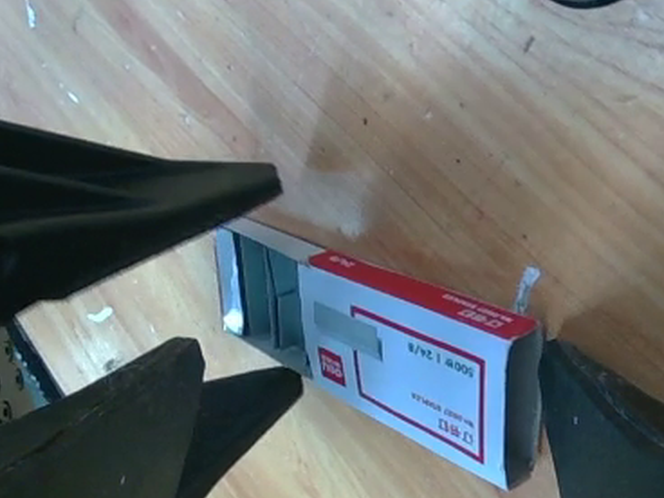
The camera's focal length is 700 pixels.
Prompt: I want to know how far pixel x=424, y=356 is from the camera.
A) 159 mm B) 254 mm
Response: A) 159 mm

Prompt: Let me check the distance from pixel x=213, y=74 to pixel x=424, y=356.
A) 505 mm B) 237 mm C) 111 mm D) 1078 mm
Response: C) 111 mm

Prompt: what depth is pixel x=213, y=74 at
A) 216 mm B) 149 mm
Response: A) 216 mm

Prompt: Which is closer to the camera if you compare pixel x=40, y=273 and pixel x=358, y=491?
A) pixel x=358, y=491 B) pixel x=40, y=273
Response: B) pixel x=40, y=273

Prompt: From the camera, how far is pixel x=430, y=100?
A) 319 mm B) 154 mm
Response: B) 154 mm

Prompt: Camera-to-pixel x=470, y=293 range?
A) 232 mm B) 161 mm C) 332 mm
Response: B) 161 mm

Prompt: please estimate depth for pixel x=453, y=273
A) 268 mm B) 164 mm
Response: B) 164 mm

